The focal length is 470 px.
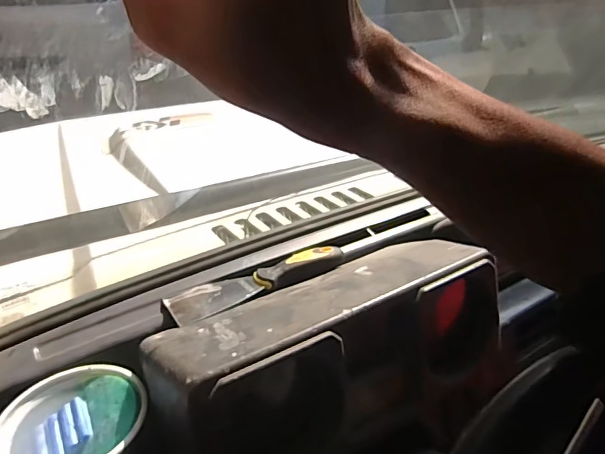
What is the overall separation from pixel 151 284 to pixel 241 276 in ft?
0.344

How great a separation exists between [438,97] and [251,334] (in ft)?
0.821

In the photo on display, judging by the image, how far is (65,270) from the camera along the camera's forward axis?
27.54 inches

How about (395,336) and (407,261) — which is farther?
(407,261)

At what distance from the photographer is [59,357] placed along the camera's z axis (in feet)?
1.398

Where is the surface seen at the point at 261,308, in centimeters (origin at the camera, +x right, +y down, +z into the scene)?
(-3.7, 7.3, 42.3)

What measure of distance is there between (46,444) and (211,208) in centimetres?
31.9

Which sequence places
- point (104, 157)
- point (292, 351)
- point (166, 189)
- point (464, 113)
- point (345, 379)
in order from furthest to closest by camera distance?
point (104, 157)
point (166, 189)
point (345, 379)
point (292, 351)
point (464, 113)

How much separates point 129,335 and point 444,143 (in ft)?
1.240

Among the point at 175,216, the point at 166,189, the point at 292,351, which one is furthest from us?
the point at 166,189

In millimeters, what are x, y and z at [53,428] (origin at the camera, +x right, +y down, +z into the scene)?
(-201, 162, 379)

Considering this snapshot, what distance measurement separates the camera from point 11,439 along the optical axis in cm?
36.9

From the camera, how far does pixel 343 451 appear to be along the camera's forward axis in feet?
1.267

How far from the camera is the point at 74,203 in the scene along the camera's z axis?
2.894 ft

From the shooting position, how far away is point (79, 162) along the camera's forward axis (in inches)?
42.00

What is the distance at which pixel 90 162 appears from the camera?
1.067 m

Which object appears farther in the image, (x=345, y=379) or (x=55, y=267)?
(x=55, y=267)

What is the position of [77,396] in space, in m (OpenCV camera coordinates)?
(-0.193, 0.145, 0.404)

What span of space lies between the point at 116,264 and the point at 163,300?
0.728 feet

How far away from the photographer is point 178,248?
0.724 metres

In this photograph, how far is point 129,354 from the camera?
0.432 metres

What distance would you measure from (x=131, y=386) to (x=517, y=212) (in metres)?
0.341

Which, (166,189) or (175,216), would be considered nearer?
(175,216)
